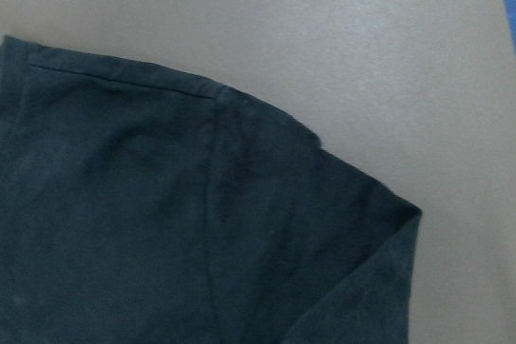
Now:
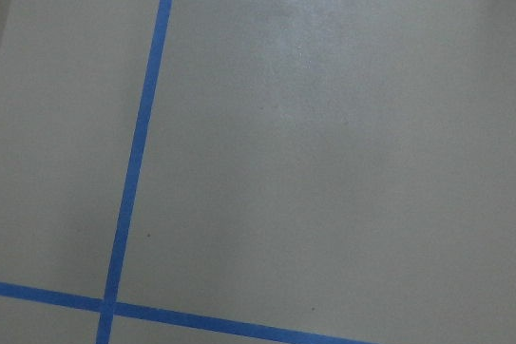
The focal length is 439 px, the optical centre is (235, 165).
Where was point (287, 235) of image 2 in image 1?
out of view
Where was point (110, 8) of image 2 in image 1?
[461, 174]
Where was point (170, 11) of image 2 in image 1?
out of view
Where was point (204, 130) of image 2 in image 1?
out of view
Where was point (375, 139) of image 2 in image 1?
out of view
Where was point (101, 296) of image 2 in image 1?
out of view
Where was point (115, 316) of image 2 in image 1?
out of view
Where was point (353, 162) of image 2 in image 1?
out of view
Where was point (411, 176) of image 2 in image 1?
out of view
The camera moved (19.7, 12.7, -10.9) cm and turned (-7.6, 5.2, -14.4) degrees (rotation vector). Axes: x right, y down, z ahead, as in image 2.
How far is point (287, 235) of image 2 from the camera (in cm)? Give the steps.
Match in image 1: out of view, so can't triangulate
Depth ≈ 33.2 cm
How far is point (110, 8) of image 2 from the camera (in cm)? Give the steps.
Match in image 1: (461, 174)
Lens distortion: small
Corrected for the turn = (461, 174) rotated by (7.6, -5.2, 14.4) degrees = (411, 166)
Parallax in x = 411 - 110 = 301 px
Pixels from centre = 411 - 235 = 176 px
Depth = (focal length · move right - pixels from centre · move ahead) / parallax = (439 · 19.7 - 176 · (-10.9)) / 301 = (8648.3 - (-1918.4)) / 301 = 10566.7 / 301 = 35.1 cm
